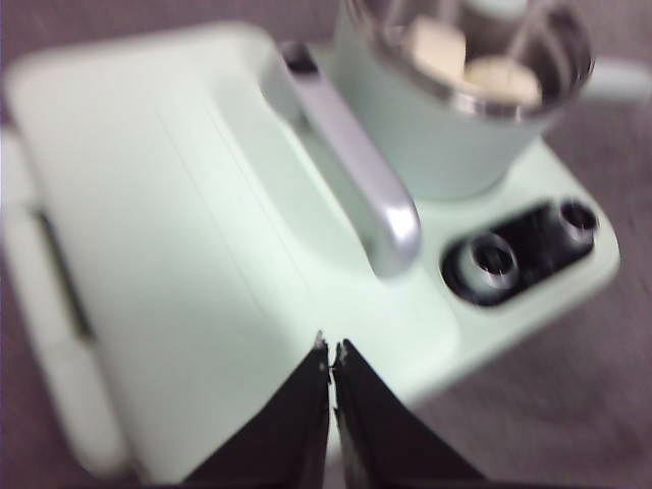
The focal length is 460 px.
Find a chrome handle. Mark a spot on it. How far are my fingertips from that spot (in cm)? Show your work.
Where the fingertips would meet: at (337, 356), depth ~ 12.3 cm
Chrome handle: at (377, 203), depth ~ 22.4 cm
Ahead = object depth - fingertip depth = 22.4 - 12.3 = 10.1 cm
Right of the fingertips ~ 2.0 cm
Down from the fingertips ~ -5.0 cm
Total distance = sqrt(ahead**2 + right**2 + down**2) = sqrt(10.1**2 + 2.0**2 + (-5.0)**2) = 11.4 cm
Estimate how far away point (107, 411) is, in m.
0.19
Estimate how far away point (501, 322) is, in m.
0.28
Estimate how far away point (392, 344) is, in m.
0.23
